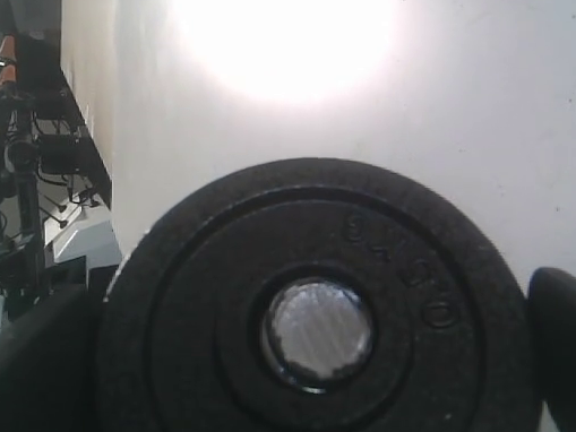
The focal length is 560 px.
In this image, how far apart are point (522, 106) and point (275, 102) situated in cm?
20.9

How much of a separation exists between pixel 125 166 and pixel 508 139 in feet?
2.547

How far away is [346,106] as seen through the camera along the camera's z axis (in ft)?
0.939

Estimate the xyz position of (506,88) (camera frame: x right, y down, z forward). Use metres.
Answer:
(0.075, -0.044, 0.190)

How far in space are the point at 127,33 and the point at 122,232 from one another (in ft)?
1.030

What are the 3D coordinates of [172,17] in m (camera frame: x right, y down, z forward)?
(-0.131, -0.226, 0.633)

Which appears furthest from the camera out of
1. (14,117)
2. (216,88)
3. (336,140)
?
(14,117)

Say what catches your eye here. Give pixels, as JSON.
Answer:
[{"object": "plate", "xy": [310, 345]}]

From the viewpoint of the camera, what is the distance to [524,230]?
18.3 cm

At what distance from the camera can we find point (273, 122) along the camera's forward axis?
373mm

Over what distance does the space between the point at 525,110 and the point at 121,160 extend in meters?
0.809

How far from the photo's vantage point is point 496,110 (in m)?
0.194

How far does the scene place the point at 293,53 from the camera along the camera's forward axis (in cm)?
34.6

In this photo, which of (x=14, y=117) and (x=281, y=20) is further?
(x=14, y=117)

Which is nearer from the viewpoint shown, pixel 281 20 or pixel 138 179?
pixel 281 20

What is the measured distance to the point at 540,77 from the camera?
17.7cm

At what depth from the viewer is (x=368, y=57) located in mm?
269

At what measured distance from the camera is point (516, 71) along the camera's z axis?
186mm
